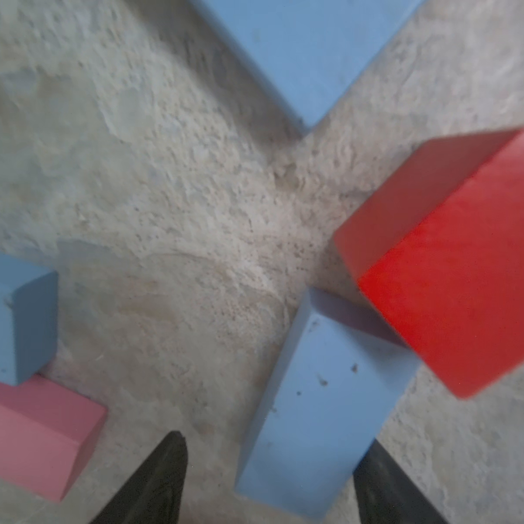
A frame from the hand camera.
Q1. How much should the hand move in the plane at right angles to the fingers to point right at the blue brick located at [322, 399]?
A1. Shift it 1 cm right and 3 cm up.

